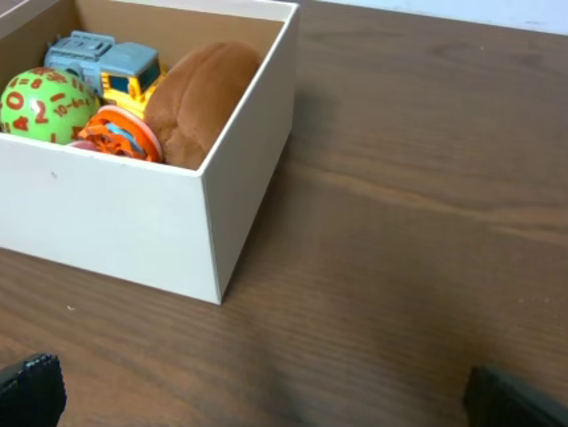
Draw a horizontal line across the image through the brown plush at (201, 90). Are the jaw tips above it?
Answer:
no
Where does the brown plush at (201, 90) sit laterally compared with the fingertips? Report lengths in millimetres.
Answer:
left by 37 mm
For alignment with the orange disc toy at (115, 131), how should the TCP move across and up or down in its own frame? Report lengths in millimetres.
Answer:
left by 90 mm, up by 21 mm
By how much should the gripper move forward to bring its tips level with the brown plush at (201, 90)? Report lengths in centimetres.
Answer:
20.1 cm
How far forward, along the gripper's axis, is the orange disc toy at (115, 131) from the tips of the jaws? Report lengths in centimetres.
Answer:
19.2 cm
